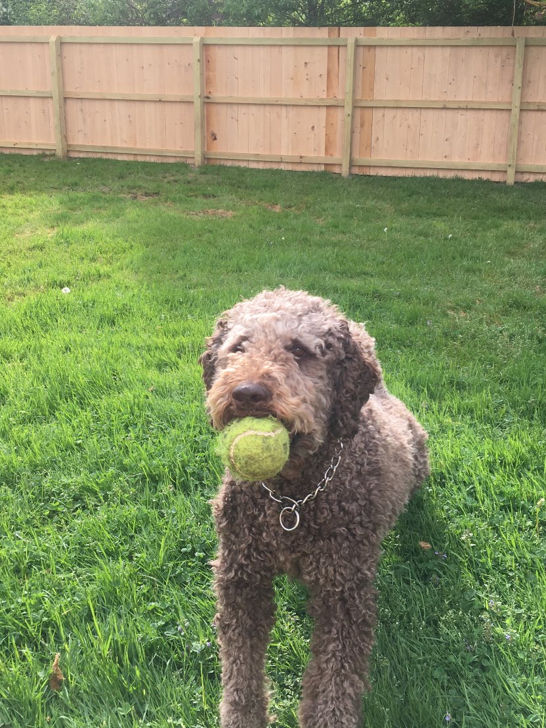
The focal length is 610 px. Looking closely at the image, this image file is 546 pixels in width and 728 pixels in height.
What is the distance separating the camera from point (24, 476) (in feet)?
9.78

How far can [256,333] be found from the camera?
191 centimetres

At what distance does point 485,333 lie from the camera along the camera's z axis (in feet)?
15.8

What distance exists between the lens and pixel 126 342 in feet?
14.7

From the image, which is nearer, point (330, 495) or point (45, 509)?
point (330, 495)

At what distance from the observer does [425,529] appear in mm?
2750

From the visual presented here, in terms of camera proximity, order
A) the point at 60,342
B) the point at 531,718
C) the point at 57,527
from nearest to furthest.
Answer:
the point at 531,718, the point at 57,527, the point at 60,342

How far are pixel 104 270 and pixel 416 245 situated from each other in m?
3.62

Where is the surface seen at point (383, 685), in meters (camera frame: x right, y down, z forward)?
(0.36, 1.05, 1.98)

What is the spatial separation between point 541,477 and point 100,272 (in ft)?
15.1

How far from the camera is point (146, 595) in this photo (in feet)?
7.75

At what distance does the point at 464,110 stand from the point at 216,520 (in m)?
10.4

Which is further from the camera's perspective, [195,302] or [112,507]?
[195,302]

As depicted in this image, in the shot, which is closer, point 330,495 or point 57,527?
point 330,495

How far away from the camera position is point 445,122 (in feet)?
35.0

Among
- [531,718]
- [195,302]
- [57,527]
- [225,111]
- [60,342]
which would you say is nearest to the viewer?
[531,718]

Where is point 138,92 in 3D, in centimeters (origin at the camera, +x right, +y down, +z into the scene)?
(-259, -521, 1167)

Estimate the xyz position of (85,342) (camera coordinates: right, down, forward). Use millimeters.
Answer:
(-1361, -153, 4421)

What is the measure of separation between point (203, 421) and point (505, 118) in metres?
9.41

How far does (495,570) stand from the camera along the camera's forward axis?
246 centimetres

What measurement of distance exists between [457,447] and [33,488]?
2159mm

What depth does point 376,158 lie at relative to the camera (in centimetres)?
1109

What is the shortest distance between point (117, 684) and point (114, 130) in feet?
38.6
